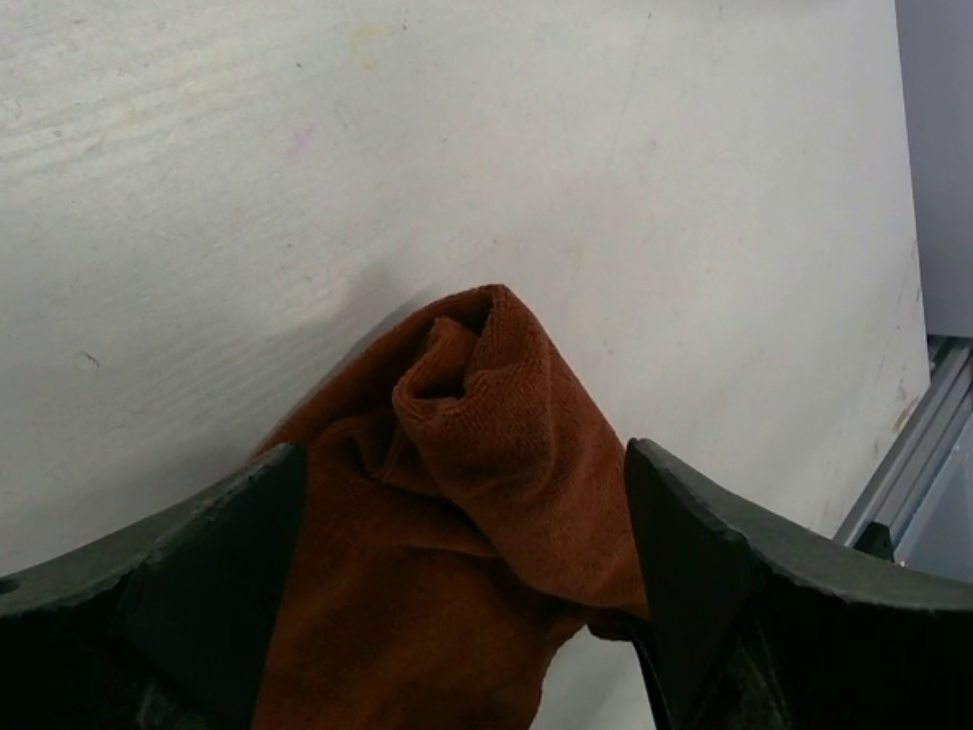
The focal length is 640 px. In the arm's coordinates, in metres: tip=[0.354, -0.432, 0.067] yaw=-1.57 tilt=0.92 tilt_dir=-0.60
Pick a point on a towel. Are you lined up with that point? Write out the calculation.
Towel: pixel (477, 420)
Spot straight below the gripper: (422, 430)
Error right in the picture ≈ 0.012 m
Error up in the picture ≈ 0.002 m
Picture right, in the arm's axes = (cos(yaw), sin(yaw)) = (cos(-1.57), sin(-1.57)) = (0.001, -1.000)
Picture up, in the arm's axes = (-sin(yaw), cos(yaw)) = (1.000, 0.001)
Move = error right · picture right + error up · picture up = 0.012 · (0.001, -1.000) + 0.002 · (1.000, 0.001) = (0.002, -0.012) m
Goal = tip + move = (0.354, -0.432) + (0.002, -0.012) = (0.356, -0.444) m
Length of the move = √(0.002² + (-0.012)²) = 0.012 m
Lined up (within 0.02 m)? 0.012 < 0.02, so yes
